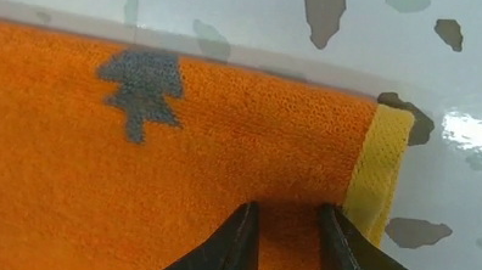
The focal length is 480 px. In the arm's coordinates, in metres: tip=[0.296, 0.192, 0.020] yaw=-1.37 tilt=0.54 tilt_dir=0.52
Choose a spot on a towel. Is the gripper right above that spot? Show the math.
Towel: at (65, 162)
Going straight down, the gripper lands at: (287, 215)
Error right in the picture ≈ -0.075 m
Error up in the picture ≈ 0.012 m
Picture right, in the arm's axes = (cos(yaw), sin(yaw)) = (cos(-1.37), sin(-1.37)) = (0.199, -0.980)
Picture up, in the arm's axes = (-sin(yaw), cos(yaw)) = (0.980, 0.199)
Move = error right · picture right + error up · picture up = -0.075 · (0.199, -0.980) + 0.012 · (0.980, 0.199) = (-0.003, 0.076) m
Goal = tip + move = (0.296, 0.192) + (-0.003, 0.076) = (0.293, 0.268) m
Distance to move = √((-0.003)² + 0.076²) = 0.076 m
Lined up (within 0.02 m)? 0.076 ≥ 0.02, so no
